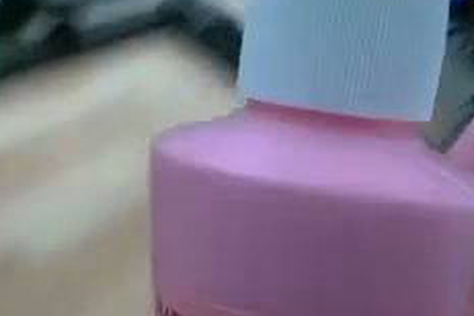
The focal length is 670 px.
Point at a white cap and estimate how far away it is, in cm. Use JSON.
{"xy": [347, 15], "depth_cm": 7.6}
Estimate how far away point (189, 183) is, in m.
0.077
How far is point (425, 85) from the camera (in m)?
0.081
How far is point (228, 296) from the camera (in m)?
0.076
